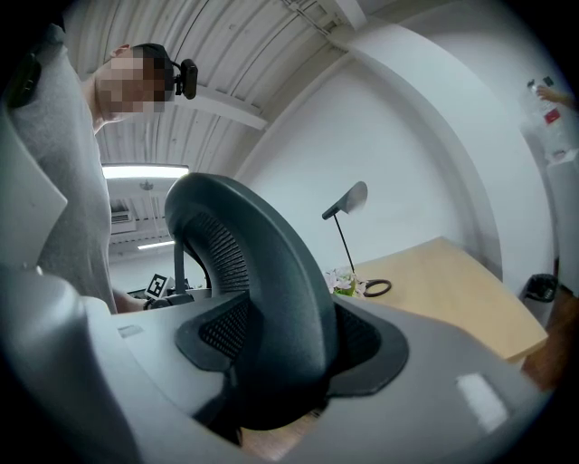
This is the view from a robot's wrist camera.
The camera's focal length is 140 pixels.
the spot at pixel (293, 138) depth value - 137.9 cm.
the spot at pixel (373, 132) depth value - 87.6 cm.
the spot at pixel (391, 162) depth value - 84.3 cm.
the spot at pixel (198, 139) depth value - 152.3 cm.
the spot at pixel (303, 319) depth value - 6.6 cm.
